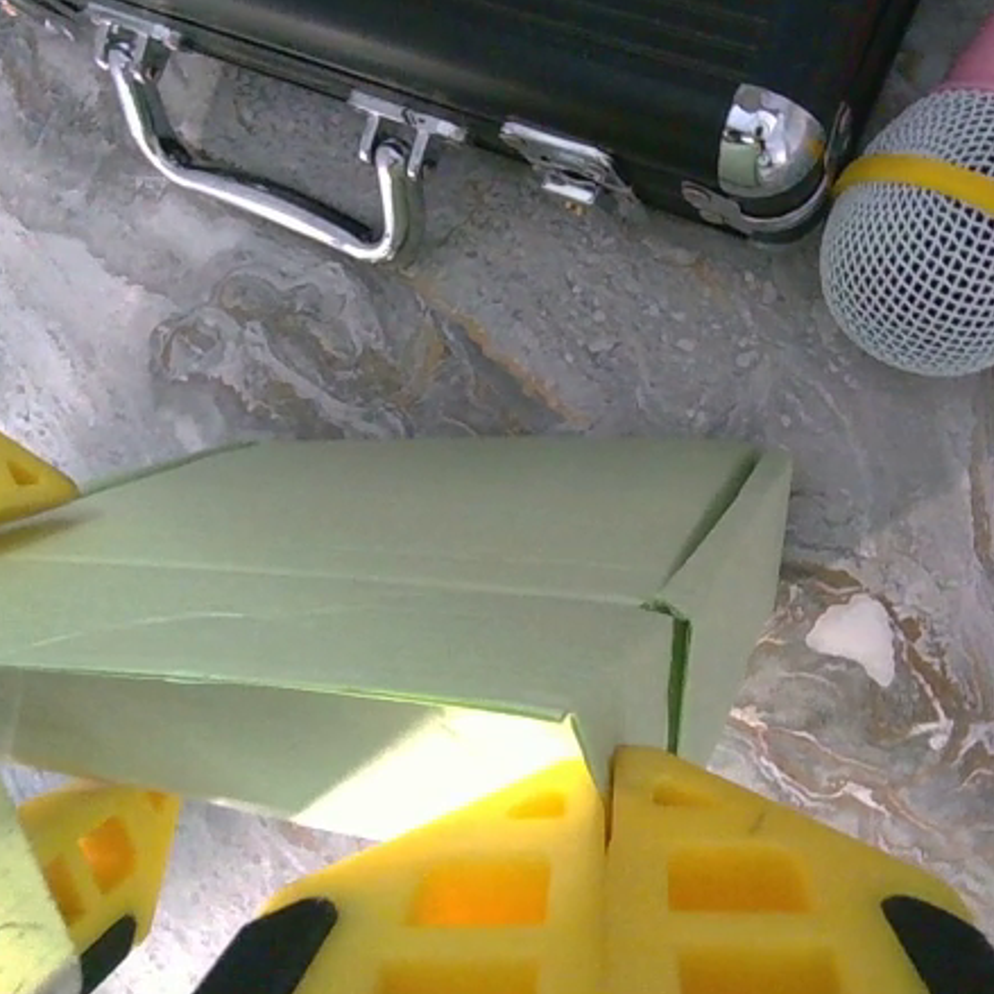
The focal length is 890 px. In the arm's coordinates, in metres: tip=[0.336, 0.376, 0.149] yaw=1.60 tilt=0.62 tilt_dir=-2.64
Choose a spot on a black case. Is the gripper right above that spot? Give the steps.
Black case: at (508, 16)
Where the gripper would land: (770, 662)
Offset right in the image ~ -0.036 m
Offset up in the image ~ 0.132 m
Image right, in the arm's axes = (cos(yaw), sin(yaw)) = (cos(1.60), sin(1.60)) = (-0.029, 1.000)
Image up, in the arm's axes = (-sin(yaw), cos(yaw)) = (-1.000, -0.029)
Move = offset right * image right + offset up * image up = -0.036 * (-0.029, 1.000) + 0.132 * (-1.000, -0.029) = (-0.131, -0.040) m
Target = tip + move = (0.336, 0.376) + (-0.131, -0.040) = (0.205, 0.336) m
Length of the move = sqrt((-0.131)**2 + (-0.040)**2) = 0.137 m
Lined up (within 0.02 m)? 0.137 >= 0.02, so no
